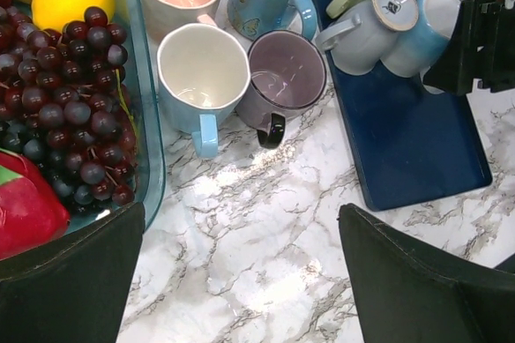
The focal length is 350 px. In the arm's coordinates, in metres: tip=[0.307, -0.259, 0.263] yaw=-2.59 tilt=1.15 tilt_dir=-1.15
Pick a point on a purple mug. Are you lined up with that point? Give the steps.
Purple mug: at (287, 66)
Going straight down, the gripper lands at: (184, 240)
Error right in the picture ≈ 0.105 m
Error up in the picture ≈ 0.201 m
Picture right, in the arm's axes = (cos(yaw), sin(yaw)) = (cos(-2.59), sin(-2.59)) = (-0.852, -0.524)
Picture up, in the arm's axes = (-sin(yaw), cos(yaw)) = (0.524, -0.852)
Move = error right × picture right + error up × picture up = 0.105 × (-0.852, -0.524) + 0.201 × (0.524, -0.852) = (0.016, -0.226) m
Goal = tip + move = (0.307, -0.259) + (0.016, -0.226) = (0.323, -0.485) m
Distance to move = √(0.016² + (-0.226)²) = 0.227 m
Lined up (within 0.02 m)? 0.227 ≥ 0.02, so no
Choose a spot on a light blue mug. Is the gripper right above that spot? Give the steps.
Light blue mug: at (418, 47)
Going straight down, the gripper lands at: (184, 240)
Error right in the picture ≈ 0.283 m
Error up in the picture ≈ 0.250 m
Picture right, in the arm's axes = (cos(yaw), sin(yaw)) = (cos(-2.59), sin(-2.59)) = (-0.852, -0.524)
Picture up, in the arm's axes = (-sin(yaw), cos(yaw)) = (0.524, -0.852)
Move = error right × picture right + error up × picture up = 0.283 × (-0.852, -0.524) + 0.250 × (0.524, -0.852) = (-0.110, -0.361) m
Goal = tip + move = (0.307, -0.259) + (-0.110, -0.361) = (0.197, -0.620) m
Distance to move = √((-0.110)² + (-0.361)²) = 0.377 m
Lined up (within 0.02 m)? 0.377 ≥ 0.02, so no
